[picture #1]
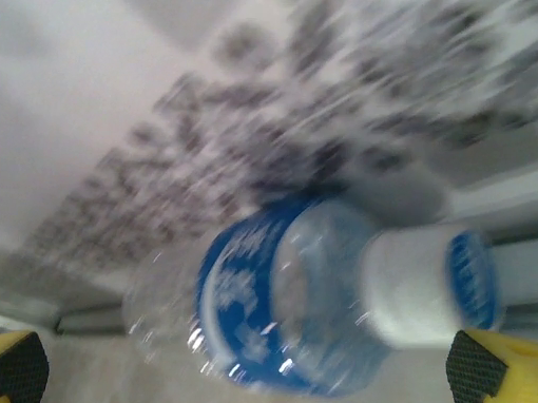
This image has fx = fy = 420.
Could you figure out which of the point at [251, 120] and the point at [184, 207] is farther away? the point at [184, 207]
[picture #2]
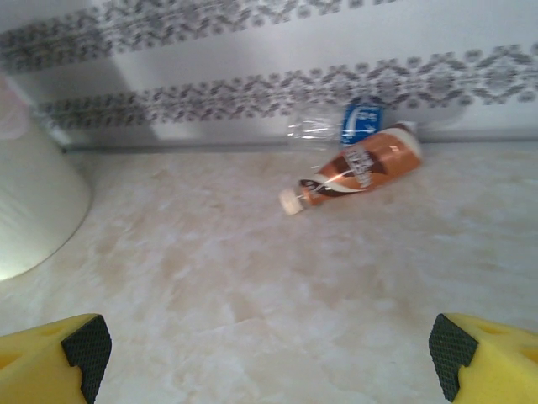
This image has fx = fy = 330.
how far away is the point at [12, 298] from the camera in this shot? around 47.0 centimetres
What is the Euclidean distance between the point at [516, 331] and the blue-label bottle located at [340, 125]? around 38.6 centimetres
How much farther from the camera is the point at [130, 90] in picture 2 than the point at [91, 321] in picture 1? 10.0 centimetres
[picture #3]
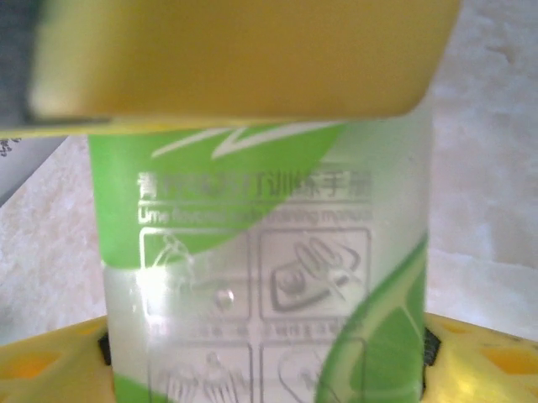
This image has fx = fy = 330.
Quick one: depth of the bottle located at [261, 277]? around 6.5 centimetres
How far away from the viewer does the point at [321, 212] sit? around 6.4 centimetres
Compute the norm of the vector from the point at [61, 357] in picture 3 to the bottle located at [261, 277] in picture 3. around 4.4 centimetres
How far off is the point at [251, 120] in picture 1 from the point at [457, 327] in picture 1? around 7.9 centimetres
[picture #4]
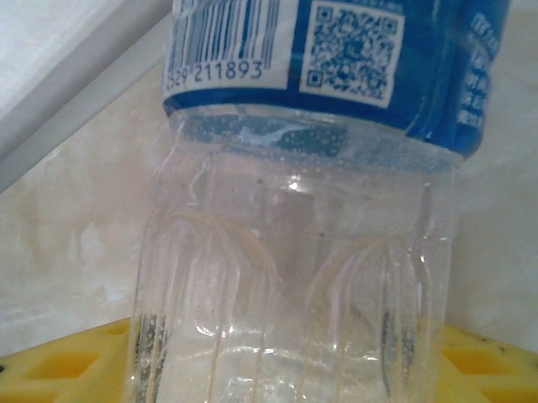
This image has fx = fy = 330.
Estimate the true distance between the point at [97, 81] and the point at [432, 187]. around 15.2 centimetres
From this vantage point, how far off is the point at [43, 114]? around 17.6 centimetres
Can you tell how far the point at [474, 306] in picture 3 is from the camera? around 19.8 centimetres
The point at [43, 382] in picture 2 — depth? around 6.7 centimetres
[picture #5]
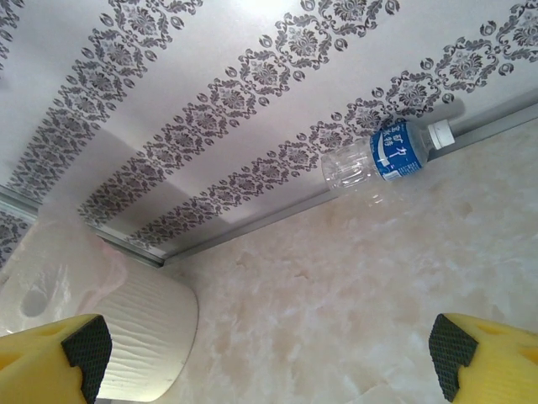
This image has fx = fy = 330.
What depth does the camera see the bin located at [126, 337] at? around 50.4 centimetres
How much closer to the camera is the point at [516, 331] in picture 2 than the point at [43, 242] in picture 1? 21.8 centimetres
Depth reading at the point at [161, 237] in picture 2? around 46.1 centimetres
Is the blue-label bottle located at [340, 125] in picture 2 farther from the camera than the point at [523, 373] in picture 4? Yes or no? yes
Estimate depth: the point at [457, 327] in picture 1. around 10.5 centimetres
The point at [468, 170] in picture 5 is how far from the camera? around 36.9 centimetres
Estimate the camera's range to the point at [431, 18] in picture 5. around 31.9 centimetres
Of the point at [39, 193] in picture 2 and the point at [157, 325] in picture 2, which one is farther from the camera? the point at [39, 193] in picture 2
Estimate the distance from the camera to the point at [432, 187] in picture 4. around 9.0 centimetres
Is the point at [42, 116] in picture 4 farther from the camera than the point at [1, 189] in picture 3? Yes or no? no
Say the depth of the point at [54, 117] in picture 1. around 14.7 centimetres
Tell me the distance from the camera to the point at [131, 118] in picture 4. around 14.3 centimetres
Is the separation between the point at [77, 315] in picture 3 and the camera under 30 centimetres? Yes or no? no
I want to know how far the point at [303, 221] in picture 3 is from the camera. around 6.4 centimetres
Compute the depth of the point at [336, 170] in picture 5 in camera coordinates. around 44.3 centimetres
